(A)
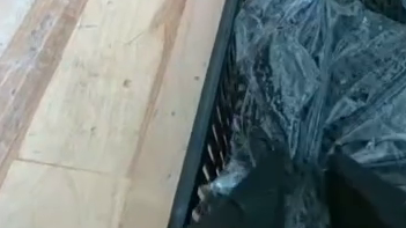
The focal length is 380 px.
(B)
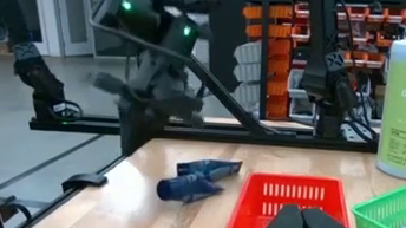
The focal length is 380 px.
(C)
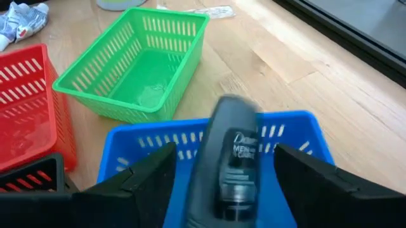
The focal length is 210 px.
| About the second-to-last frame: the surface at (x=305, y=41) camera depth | 280 cm |
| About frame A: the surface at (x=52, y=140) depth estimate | 17 cm |
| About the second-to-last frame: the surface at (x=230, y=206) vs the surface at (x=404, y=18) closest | the surface at (x=230, y=206) |
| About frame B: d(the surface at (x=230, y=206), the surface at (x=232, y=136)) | 30 cm |
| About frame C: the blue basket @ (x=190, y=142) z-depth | 17 cm |
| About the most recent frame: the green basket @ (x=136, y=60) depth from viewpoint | 30 cm |
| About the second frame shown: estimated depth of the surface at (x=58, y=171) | 300 cm |
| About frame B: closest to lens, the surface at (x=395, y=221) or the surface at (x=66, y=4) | the surface at (x=395, y=221) |
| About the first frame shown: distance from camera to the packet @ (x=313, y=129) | 11 cm |
